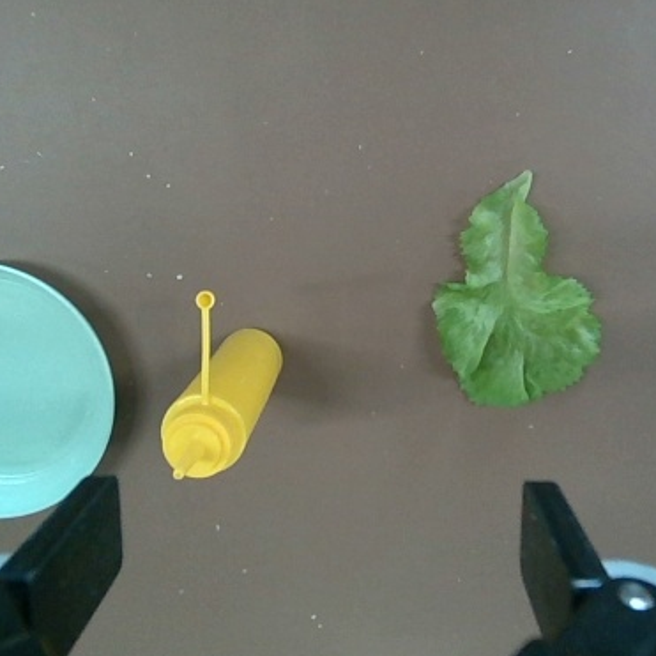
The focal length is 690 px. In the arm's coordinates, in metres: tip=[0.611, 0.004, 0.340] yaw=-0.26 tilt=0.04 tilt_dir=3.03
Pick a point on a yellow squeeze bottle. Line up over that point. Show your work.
Yellow squeeze bottle: pixel (209, 425)
Going straight down, the gripper lands at: (371, 271)
Error right in the picture ≈ -0.083 m
Error up in the picture ≈ -0.059 m
Picture right, in the arm's axes = (cos(yaw), sin(yaw)) = (cos(-0.26), sin(-0.26)) = (0.966, -0.257)
Picture up, in the arm's axes = (-sin(yaw), cos(yaw)) = (0.257, 0.966)
Move = error right · picture right + error up · picture up = -0.083 · (0.966, -0.257) + (-0.059) · (0.257, 0.966) = (-0.095, -0.036) m
Target = tip + move = (0.611, 0.004) + (-0.095, -0.036) = (0.516, -0.032) m
Length of the move = √((-0.095)² + (-0.036)²) = 0.102 m
Lined up before moving (within 0.02 m)? 0.102 ≥ 0.02, so no
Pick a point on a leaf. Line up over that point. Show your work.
Leaf: pixel (518, 328)
Going straight down, the gripper lands at: (371, 271)
Error right in the picture ≈ 0.106 m
Error up in the picture ≈ -0.041 m
Picture right, in the arm's axes = (cos(yaw), sin(yaw)) = (cos(-0.26), sin(-0.26)) = (0.966, -0.257)
Picture up, in the arm's axes = (-sin(yaw), cos(yaw)) = (0.257, 0.966)
Move = error right · picture right + error up · picture up = 0.106 · (0.966, -0.257) + (-0.041) · (0.257, 0.966) = (0.092, -0.067) m
Target = tip + move = (0.611, 0.004) + (0.092, -0.067) = (0.703, -0.063) m
Length of the move = √(0.092² + (-0.067)²) = 0.114 m
Lined up before moving (within 0.02 m)? 0.114 ≥ 0.02, so no
